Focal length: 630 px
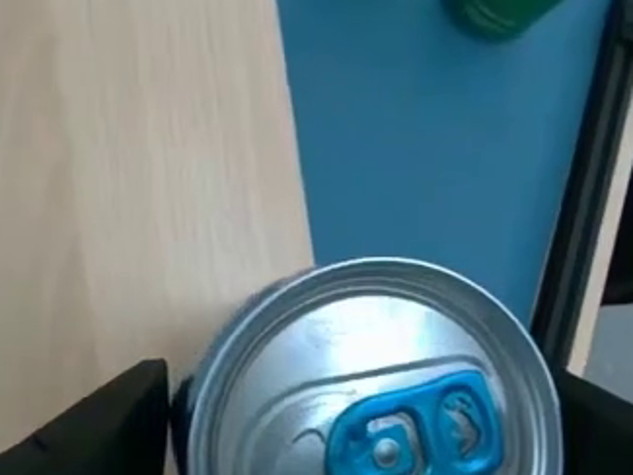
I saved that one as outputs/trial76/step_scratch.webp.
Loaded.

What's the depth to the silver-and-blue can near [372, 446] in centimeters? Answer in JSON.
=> {"value_cm": 8.7}
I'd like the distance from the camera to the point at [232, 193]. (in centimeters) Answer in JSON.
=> {"value_cm": 21.4}
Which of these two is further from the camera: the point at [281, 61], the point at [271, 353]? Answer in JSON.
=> {"value": "point at [281, 61]"}
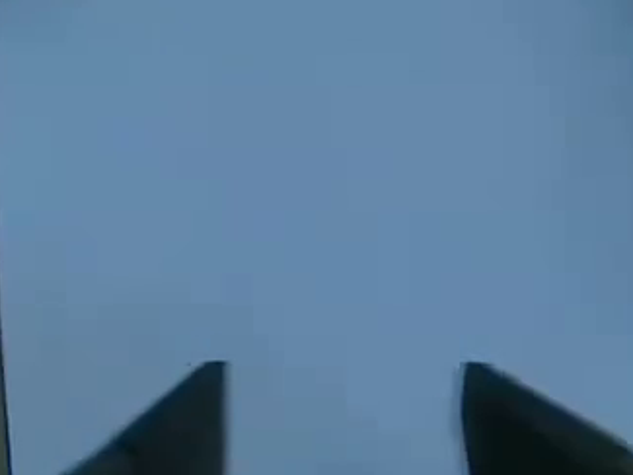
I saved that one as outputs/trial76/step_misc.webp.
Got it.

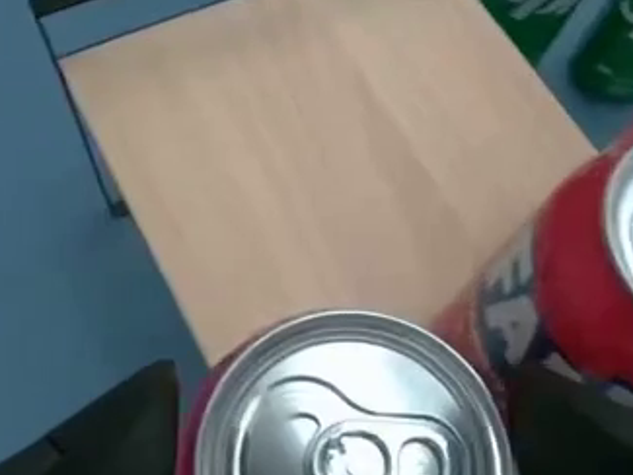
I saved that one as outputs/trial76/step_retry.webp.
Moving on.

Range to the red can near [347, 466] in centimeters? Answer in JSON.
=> {"value_cm": 9.2}
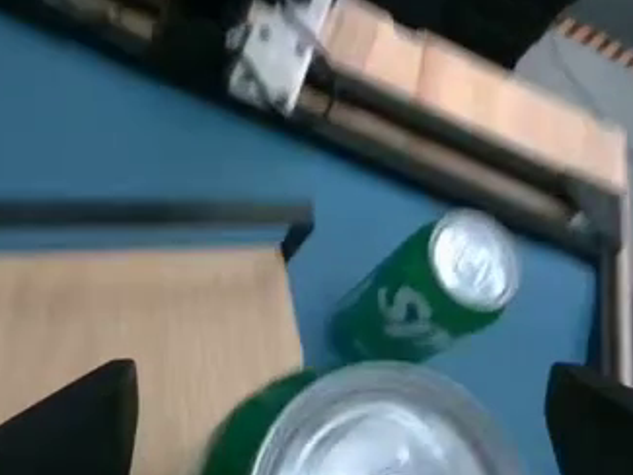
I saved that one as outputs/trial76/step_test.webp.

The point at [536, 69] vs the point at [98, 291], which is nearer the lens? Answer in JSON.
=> {"value": "point at [98, 291]"}
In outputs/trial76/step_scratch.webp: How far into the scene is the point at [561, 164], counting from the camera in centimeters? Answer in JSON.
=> {"value_cm": 41.5}
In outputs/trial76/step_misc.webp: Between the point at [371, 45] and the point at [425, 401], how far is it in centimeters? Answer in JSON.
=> {"value_cm": 16.5}
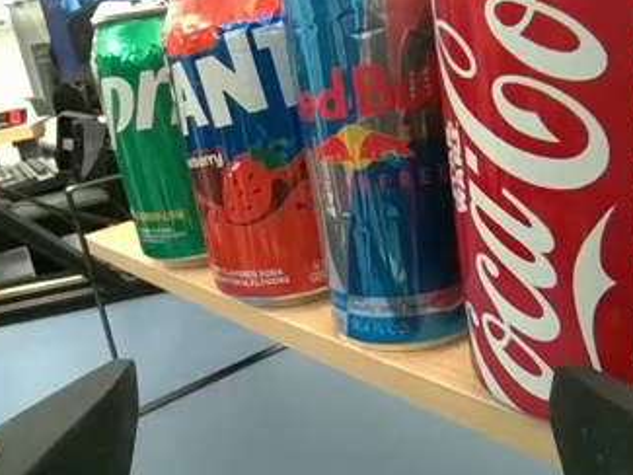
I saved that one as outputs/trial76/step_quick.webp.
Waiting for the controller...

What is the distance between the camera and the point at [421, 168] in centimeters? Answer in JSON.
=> {"value_cm": 20.7}
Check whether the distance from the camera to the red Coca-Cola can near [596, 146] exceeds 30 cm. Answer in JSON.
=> {"value": false}
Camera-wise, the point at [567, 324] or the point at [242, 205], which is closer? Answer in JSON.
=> {"value": "point at [567, 324]"}
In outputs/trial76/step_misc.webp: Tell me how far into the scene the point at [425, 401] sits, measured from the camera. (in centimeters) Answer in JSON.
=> {"value_cm": 28.9}
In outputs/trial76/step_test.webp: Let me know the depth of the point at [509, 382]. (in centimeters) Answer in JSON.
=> {"value_cm": 44.7}
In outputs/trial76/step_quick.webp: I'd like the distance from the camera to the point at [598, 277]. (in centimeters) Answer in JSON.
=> {"value_cm": 15.0}
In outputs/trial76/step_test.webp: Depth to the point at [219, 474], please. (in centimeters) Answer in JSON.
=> {"value_cm": 10.5}
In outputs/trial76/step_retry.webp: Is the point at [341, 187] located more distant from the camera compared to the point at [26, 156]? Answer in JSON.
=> {"value": false}
